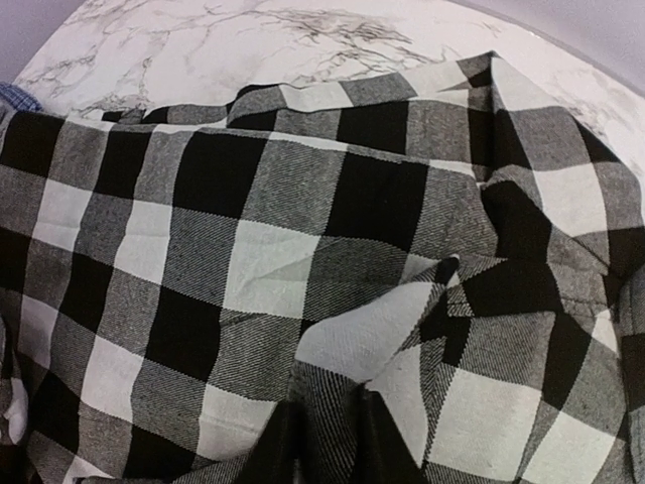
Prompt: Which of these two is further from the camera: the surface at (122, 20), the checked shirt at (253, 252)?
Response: The surface at (122, 20)

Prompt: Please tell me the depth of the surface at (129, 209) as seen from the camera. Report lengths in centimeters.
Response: About 17.5 cm

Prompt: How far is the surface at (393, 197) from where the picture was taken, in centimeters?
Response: About 14.0 cm

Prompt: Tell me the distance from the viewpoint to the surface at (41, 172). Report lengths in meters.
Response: About 0.175 m

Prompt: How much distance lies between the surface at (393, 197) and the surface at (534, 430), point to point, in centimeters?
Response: About 11.9 cm

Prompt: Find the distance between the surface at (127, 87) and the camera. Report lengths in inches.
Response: About 9.0 in

